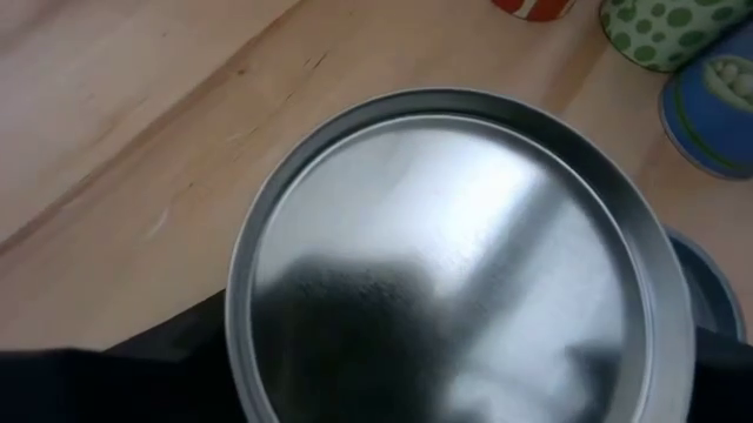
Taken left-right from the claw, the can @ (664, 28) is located 13 centimeters right.
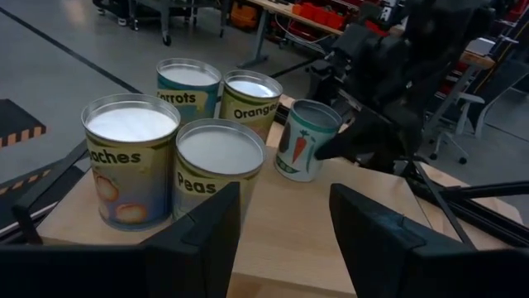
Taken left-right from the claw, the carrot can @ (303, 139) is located 3 centimeters right.
